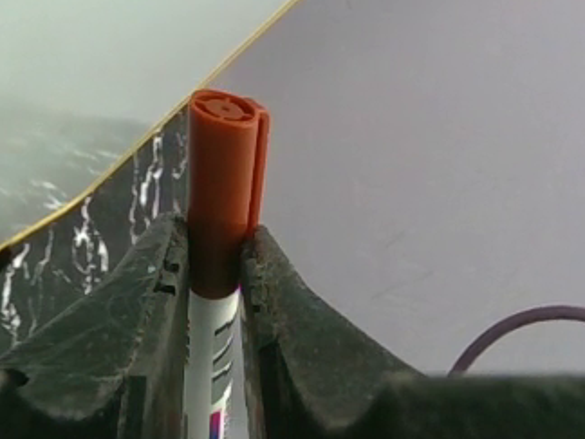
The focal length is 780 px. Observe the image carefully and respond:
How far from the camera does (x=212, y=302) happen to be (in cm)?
14.6

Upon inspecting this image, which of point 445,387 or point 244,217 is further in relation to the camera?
point 244,217

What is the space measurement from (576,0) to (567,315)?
29.8 cm

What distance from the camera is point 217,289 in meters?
0.143

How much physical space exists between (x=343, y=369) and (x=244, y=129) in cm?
5.6

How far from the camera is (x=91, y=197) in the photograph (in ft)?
1.930

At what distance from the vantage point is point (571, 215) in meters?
0.763

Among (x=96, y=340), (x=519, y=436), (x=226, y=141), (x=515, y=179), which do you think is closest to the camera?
(x=519, y=436)

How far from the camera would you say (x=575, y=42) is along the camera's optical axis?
2.475 feet

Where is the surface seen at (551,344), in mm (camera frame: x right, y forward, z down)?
(242, 771, 115)

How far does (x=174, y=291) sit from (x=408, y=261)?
2.326 feet

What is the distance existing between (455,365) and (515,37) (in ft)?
1.069

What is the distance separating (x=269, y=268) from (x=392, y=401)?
0.263ft

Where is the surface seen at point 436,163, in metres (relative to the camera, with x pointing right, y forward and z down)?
(0.141, 0.791, -0.057)

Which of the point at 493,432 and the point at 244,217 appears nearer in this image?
the point at 493,432

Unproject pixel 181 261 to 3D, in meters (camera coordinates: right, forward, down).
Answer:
(-0.017, 0.117, 0.006)

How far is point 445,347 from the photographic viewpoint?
2.618ft

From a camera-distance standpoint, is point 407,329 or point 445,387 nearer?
point 445,387

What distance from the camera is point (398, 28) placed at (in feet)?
2.607

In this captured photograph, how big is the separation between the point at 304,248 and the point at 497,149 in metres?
0.218

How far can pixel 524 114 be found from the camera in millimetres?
769

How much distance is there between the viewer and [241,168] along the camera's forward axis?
13.0cm

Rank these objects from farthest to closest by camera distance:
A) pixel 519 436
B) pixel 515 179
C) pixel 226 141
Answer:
pixel 515 179 → pixel 226 141 → pixel 519 436
